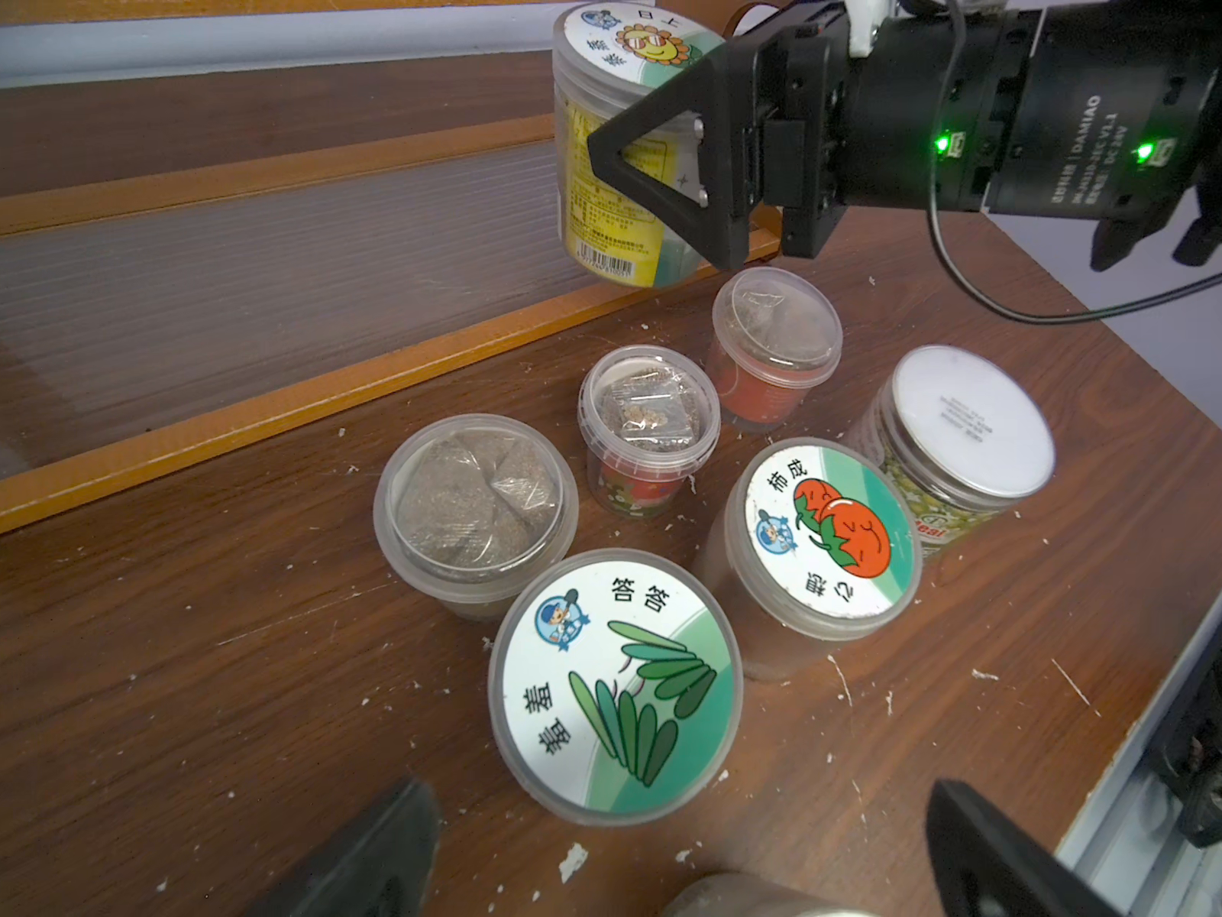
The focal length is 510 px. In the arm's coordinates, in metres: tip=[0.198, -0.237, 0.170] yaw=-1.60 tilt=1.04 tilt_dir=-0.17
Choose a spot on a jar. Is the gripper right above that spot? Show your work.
Jar: at (602, 215)
Where the gripper would land: (619, 802)
Error right in the image ≈ -0.025 m
Error up in the image ≈ 0.240 m
Image right, in the arm's axes = (cos(yaw), sin(yaw)) = (cos(-1.60), sin(-1.60)) = (-0.029, -1.000)
Image up, in the arm's axes = (-sin(yaw), cos(yaw)) = (1.000, -0.029)
Move = error right × image right + error up × image up = -0.025 × (-0.029, -1.000) + 0.240 × (1.000, -0.029) = (0.241, 0.018) m
Goal = tip + move = (0.198, -0.237) + (0.241, 0.018) = (0.439, -0.219) m
Length of the move = √(0.241² + 0.018²) = 0.242 m
Lined up (within 0.02 m)? 0.242 ≥ 0.02, so no
